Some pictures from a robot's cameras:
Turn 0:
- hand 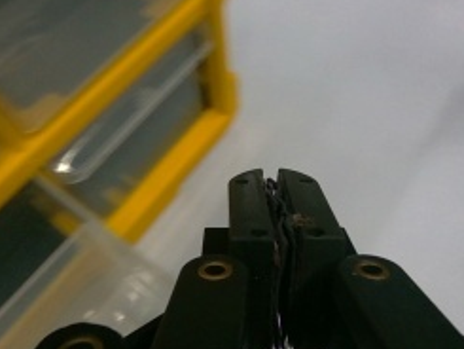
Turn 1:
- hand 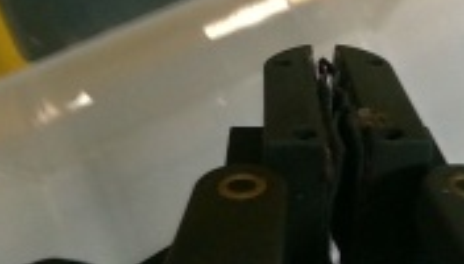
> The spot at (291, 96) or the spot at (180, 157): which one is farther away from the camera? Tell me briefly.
The spot at (180, 157), I'd say.
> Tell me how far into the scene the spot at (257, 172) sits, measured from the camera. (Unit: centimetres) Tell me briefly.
The spot at (257, 172) sits about 7.8 cm away.
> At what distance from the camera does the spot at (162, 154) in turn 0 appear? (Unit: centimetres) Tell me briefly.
It's roughly 27.4 cm from the lens.
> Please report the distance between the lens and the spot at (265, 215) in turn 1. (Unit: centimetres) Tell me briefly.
Looks like 7.0 cm.
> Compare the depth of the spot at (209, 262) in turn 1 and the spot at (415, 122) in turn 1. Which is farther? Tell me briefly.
The spot at (415, 122) in turn 1 is further away.
